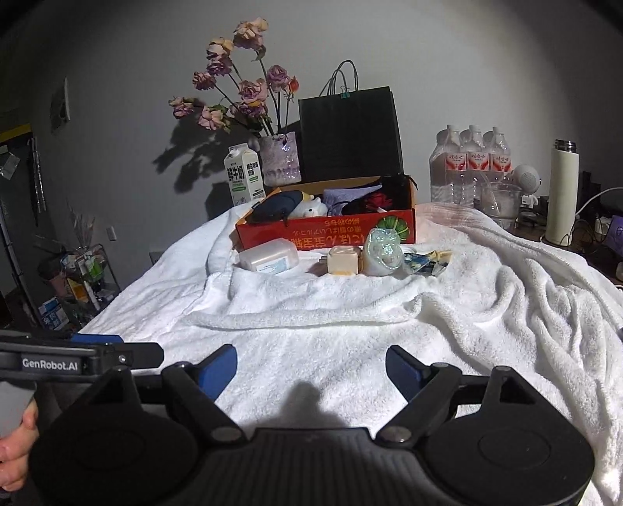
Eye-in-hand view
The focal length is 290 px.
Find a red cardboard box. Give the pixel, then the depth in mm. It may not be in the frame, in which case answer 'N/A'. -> (x=327, y=230), 477 millimetres
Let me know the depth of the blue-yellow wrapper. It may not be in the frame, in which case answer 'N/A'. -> Approx. 342 millimetres.
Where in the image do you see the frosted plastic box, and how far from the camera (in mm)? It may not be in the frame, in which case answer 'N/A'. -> (x=269, y=255), 451 millimetres
